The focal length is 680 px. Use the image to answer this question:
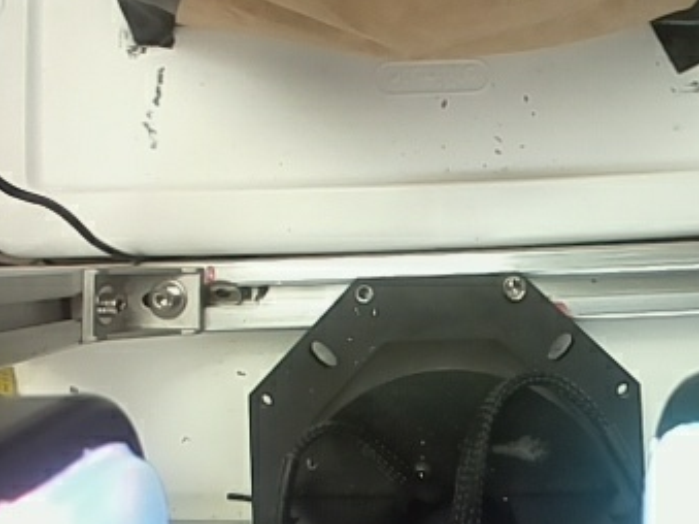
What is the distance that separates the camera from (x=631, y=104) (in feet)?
0.91

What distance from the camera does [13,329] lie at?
231 millimetres

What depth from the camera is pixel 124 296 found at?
11.04 inches

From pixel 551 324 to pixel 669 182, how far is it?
0.258 feet

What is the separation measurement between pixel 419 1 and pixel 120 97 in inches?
6.80

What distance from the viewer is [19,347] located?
23.5cm

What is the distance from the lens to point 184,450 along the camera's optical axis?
31.7cm

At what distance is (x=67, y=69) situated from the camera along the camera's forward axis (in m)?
0.30

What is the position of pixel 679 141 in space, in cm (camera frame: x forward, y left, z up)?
(27.6, -13.9, 5.0)

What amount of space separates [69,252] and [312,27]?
152 millimetres

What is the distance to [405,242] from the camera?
0.28m

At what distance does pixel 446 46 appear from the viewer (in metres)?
0.20

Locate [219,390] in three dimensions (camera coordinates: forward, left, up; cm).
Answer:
(31.5, 5.9, -5.8)

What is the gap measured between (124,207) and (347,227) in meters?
0.10

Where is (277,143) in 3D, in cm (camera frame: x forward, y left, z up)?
(29.0, 3.1, 5.0)

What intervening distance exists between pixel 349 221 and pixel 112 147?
110mm

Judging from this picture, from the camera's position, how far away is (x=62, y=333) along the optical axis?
0.26 meters

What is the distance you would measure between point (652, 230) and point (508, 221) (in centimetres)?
5.9
